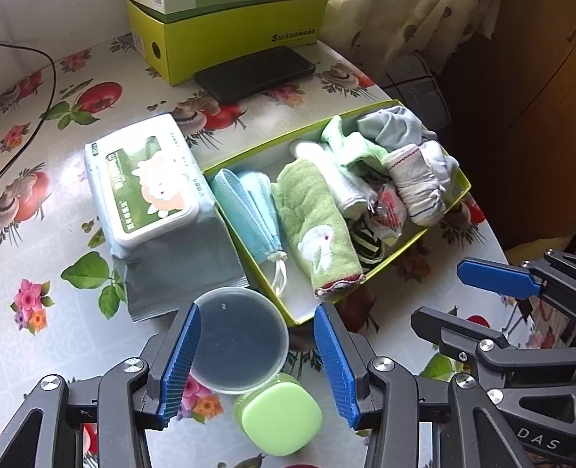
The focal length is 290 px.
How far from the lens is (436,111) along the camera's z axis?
688 mm

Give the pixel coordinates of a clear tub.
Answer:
(240, 339)

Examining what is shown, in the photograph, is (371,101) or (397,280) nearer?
(397,280)

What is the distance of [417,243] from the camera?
299mm

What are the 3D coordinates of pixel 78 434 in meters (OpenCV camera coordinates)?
(-0.061, 0.061, 0.054)

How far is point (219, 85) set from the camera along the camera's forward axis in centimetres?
32.4

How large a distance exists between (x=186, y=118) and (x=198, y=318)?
0.878ft

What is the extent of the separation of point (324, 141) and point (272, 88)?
0.121 meters

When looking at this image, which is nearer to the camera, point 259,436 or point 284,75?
point 259,436

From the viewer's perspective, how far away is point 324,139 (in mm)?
297

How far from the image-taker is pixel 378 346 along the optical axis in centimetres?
24.6

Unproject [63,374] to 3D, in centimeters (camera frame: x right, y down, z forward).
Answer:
(-19.4, 12.6, 17.5)

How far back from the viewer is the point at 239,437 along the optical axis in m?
0.193

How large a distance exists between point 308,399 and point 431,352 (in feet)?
0.531

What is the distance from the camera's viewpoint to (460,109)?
79.4 centimetres

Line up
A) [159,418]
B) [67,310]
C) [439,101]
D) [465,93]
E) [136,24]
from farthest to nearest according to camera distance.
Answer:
1. [465,93]
2. [439,101]
3. [136,24]
4. [67,310]
5. [159,418]

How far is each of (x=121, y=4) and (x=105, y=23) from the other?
0.041 meters

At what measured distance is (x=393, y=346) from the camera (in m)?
0.249
